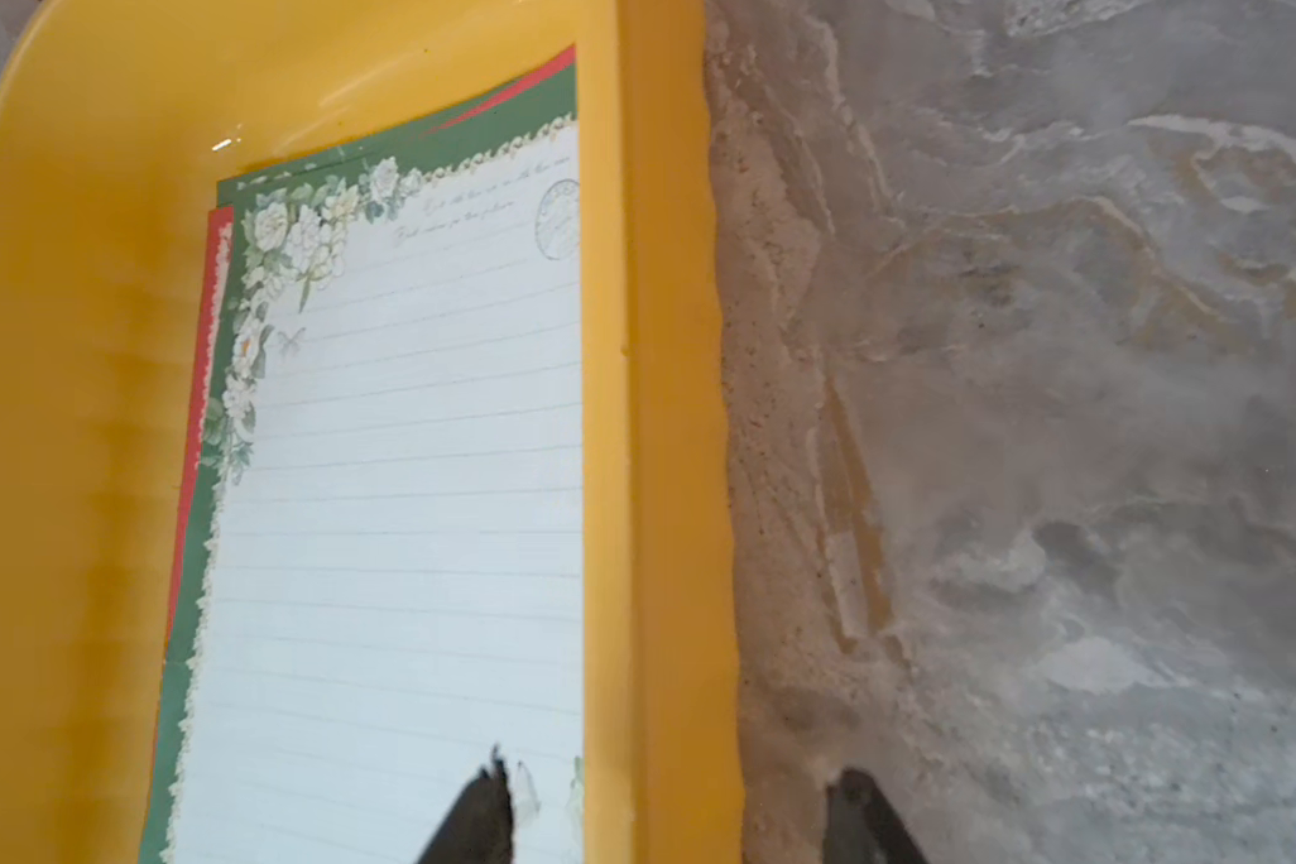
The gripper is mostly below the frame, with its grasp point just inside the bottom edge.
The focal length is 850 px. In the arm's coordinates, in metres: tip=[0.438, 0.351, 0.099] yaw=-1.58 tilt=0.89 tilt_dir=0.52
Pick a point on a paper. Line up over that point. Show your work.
Paper: at (403, 540)
Where the gripper would land: (898, 734)
Gap right in the image ≈ -0.126 m
Gap up in the image ≈ 0.036 m
Image right, in the arm's axes = (cos(yaw), sin(yaw)) = (cos(-1.58), sin(-1.58)) = (-0.009, -1.000)
Image up, in the arm's axes = (-sin(yaw), cos(yaw)) = (1.000, -0.009)
Move = gap right × image right + gap up × image up = -0.126 × (-0.009, -1.000) + 0.036 × (1.000, -0.009) = (0.037, 0.126) m
Target = tip + move = (0.438, 0.351) + (0.037, 0.126) = (0.475, 0.477) m
Distance to move = √(0.037² + 0.126²) = 0.131 m
Lined up to begin with (within 0.02 m)? 0.131 ≥ 0.02, so no
